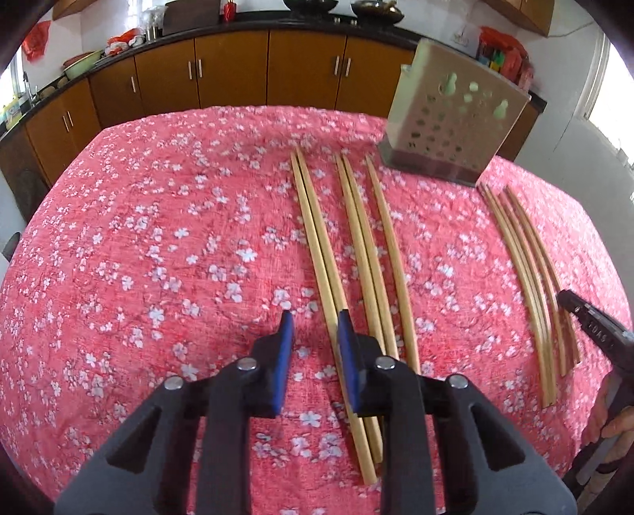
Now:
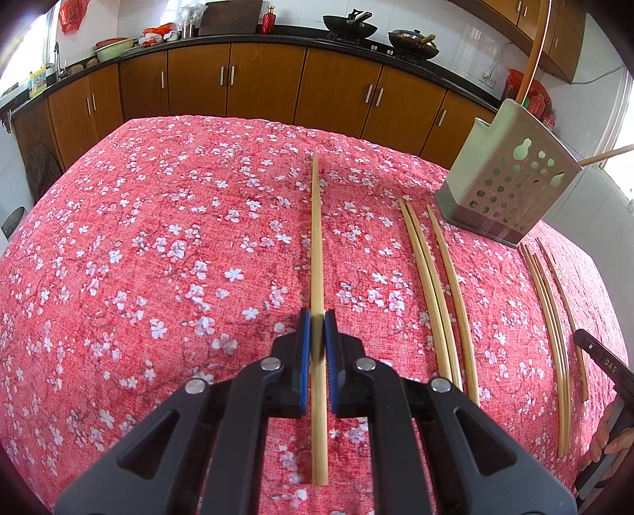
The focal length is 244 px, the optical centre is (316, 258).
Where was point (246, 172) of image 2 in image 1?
[197, 154]
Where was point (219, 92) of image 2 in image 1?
[189, 86]
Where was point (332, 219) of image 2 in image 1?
[266, 178]
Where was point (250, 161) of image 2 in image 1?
[201, 144]
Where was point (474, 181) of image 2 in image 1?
[404, 123]
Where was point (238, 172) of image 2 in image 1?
[190, 155]
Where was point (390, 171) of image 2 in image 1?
[331, 130]
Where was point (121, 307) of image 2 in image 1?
[102, 273]
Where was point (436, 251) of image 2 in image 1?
[370, 193]
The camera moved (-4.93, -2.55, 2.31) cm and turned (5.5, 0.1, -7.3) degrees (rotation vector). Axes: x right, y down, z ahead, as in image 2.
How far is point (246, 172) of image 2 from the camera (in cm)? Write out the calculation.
Match in image 1: (197, 154)
Lens distortion: too large to triangulate
Depth by eye ≈ 20.6 cm
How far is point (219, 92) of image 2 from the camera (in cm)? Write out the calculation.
Match in image 1: (189, 86)
Lens distortion: too large to triangulate
Depth by eye ≈ 100.2 cm
